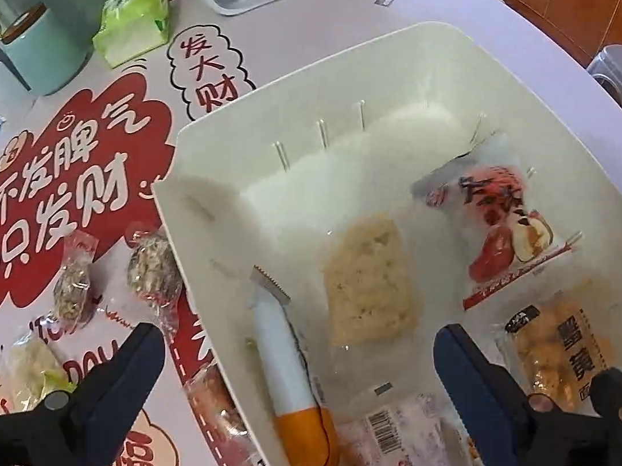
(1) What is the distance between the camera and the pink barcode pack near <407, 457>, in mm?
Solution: 151 millimetres
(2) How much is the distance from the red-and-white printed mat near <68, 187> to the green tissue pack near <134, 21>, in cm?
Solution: 22.7 centimetres
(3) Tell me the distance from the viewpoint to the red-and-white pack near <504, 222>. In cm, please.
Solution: 18.0 centimetres
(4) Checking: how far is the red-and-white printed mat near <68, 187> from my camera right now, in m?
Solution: 0.328 metres
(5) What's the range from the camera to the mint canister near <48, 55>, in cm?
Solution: 37.5 centimetres
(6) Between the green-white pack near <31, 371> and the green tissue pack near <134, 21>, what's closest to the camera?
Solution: The green-white pack
